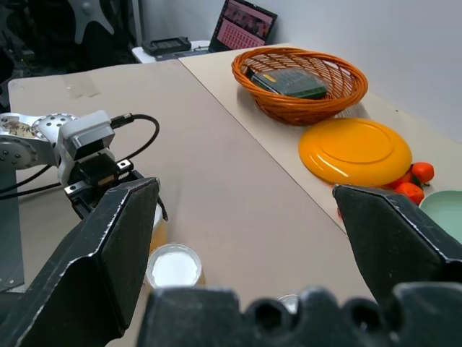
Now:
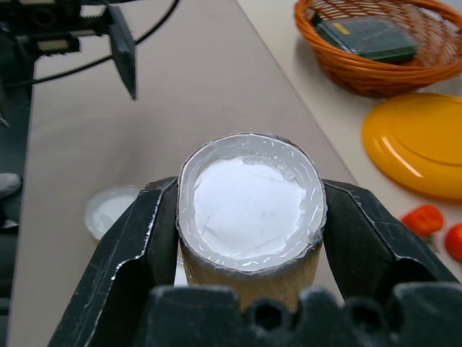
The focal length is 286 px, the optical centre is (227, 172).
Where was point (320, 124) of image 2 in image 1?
[266, 150]
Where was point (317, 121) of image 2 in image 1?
[264, 148]
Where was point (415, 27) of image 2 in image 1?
[322, 73]
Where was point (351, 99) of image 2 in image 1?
[286, 129]
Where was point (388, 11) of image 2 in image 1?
[300, 64]
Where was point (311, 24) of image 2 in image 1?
[246, 76]
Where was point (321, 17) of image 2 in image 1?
[253, 71]
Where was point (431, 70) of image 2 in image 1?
[337, 101]
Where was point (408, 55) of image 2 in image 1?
[321, 93]
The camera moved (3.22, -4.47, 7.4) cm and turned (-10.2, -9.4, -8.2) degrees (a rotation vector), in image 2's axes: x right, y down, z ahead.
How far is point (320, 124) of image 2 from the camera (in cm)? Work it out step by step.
Same point in image 1: (266, 150)
Lens distortion: small
Without the rotation = (266, 150) rotated by (10.2, 9.4, 8.2) degrees = (324, 105)
Disparity in y = 105 - 124 = -19 px
Pixels from centre = 105 - 172 = -67 px
Depth = (focal length * move down - pixels from centre * move ahead) / disparity = (286 * (-4.47) - (-67) * 7.4) / (-19) = (-1278.42 - (-495.8)) / (-19) = -782.62 / (-19) = 41.2 cm
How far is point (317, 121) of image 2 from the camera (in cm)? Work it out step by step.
Same point in image 1: (264, 148)
Lens distortion: small
Without the rotation = (264, 148) rotated by (10.2, 9.4, 8.2) degrees = (322, 103)
Disparity in y = 103 - 121 = -18 px
Pixels from centre = 103 - 172 = -69 px
Depth = (focal length * move down - pixels from centre * move ahead) / disparity = (286 * (-4.47) - (-69) * 7.4) / (-18) = (-1278.42 - (-510.6)) / (-18) = -767.82 / (-18) = 42.7 cm
